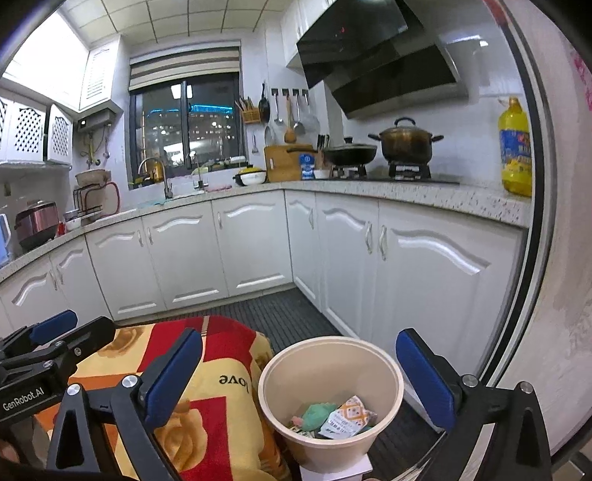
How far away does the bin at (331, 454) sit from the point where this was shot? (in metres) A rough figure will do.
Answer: About 0.27 m from the camera.
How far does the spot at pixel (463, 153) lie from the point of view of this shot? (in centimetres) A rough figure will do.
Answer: Maybe 81 cm.
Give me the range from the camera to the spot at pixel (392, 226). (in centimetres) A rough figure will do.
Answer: Approximately 63 cm.
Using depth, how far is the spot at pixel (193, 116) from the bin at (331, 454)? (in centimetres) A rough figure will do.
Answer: Roughly 234 cm in a straight line.
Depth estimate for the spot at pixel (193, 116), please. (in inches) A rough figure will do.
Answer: It's 69 in away.
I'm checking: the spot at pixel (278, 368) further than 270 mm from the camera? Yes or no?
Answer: Yes.
